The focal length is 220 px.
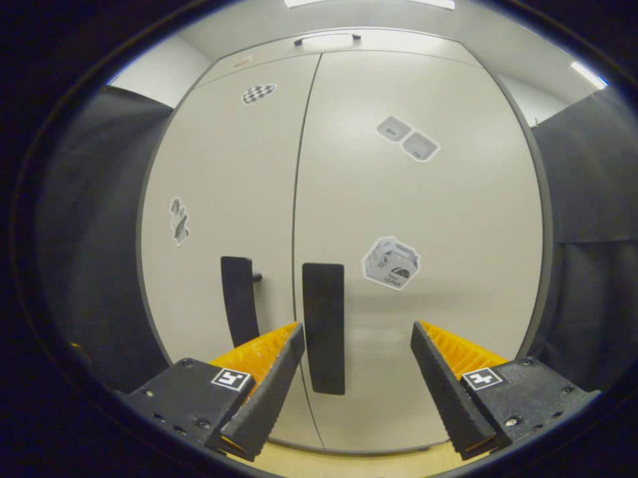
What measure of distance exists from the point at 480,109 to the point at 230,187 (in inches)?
11.78

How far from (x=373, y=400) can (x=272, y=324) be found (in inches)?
5.96

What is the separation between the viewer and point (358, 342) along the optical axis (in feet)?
0.570

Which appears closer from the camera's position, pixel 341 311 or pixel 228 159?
pixel 341 311

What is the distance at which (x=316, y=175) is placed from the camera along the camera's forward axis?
186mm

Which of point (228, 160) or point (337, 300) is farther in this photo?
point (228, 160)

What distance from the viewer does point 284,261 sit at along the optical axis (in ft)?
0.626

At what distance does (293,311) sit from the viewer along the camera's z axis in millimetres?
188

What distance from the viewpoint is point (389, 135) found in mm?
171

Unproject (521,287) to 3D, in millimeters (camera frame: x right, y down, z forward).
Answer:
(198, 56, 134)

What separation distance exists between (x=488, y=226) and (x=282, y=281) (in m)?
0.200

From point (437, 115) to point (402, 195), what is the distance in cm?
11.4

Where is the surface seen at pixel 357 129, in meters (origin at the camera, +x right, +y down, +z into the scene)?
(0.033, -0.120, 0.178)

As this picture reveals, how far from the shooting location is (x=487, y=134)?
0.475 ft

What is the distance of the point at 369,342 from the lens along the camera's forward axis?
17.1 cm

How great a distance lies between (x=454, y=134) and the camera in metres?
0.155

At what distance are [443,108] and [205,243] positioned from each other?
0.304 metres

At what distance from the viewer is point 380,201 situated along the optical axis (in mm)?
173

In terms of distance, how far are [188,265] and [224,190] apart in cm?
10.3

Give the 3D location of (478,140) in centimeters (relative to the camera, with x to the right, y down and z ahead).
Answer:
(15.5, -11.8, 14.8)
